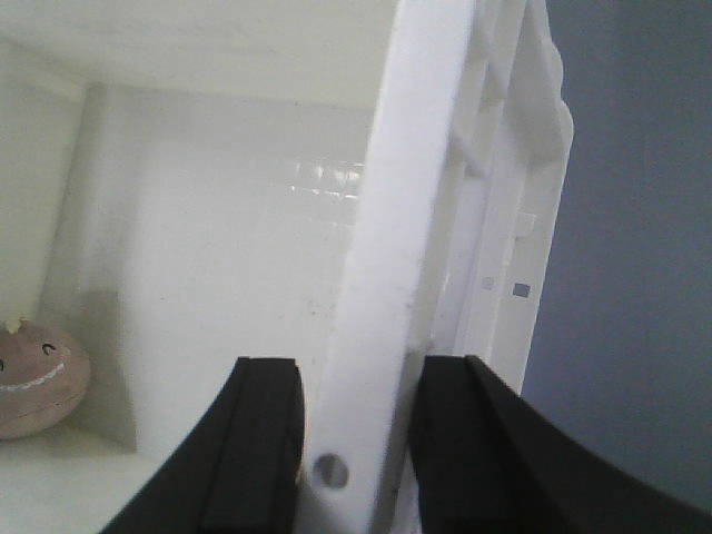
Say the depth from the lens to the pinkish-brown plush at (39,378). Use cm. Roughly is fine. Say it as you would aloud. Thirty-eight centimetres
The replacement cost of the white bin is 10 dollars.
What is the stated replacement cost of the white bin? The stated replacement cost of the white bin is 10 dollars.
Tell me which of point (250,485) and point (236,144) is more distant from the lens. Point (236,144)
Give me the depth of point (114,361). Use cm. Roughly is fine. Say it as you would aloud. Thirty-nine centimetres
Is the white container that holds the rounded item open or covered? Open
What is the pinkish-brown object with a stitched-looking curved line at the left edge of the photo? It appears to be a small plush toy with a smiling face.
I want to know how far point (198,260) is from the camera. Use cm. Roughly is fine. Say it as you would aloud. Thirty-eight centimetres
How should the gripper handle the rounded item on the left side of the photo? Grasp it gently around its body
